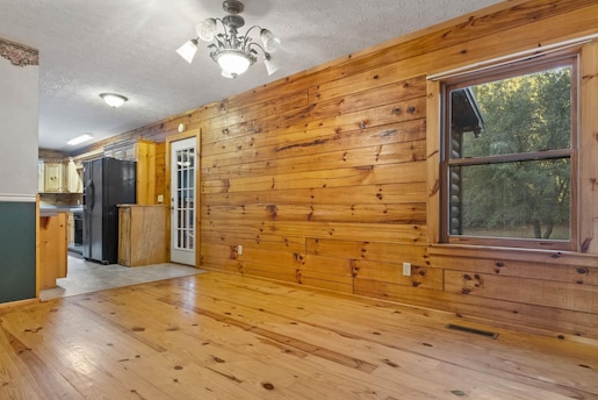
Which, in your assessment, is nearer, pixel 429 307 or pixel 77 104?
pixel 429 307

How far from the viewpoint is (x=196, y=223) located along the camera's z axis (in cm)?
523

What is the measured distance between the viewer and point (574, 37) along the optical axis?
2434 mm

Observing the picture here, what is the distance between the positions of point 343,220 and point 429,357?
1.61 metres

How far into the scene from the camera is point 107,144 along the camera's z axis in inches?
298

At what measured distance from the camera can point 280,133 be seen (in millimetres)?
4183

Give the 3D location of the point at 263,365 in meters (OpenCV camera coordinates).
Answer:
(-0.20, 0.92, 2.06)

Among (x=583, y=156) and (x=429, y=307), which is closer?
(x=583, y=156)

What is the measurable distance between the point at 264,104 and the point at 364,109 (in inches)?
55.3

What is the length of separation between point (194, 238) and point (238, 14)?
10.5ft

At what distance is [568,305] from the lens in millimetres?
2398

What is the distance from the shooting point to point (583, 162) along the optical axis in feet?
7.78

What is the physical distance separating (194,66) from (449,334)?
338 cm

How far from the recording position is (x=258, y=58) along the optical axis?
12.4ft

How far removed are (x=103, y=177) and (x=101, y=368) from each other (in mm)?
4197

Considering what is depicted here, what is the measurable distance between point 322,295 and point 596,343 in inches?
81.5

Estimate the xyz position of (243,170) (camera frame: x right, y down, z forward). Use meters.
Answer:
(-0.67, -0.35, 4.60)

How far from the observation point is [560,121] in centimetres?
254

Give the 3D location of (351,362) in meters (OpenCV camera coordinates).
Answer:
(0.30, 0.92, 2.11)

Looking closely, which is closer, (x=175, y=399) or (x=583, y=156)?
(x=175, y=399)

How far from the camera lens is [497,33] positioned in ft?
9.05

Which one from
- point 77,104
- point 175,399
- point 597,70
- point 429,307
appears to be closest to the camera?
point 175,399

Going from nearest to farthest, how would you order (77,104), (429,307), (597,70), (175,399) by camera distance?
(175,399)
(597,70)
(429,307)
(77,104)
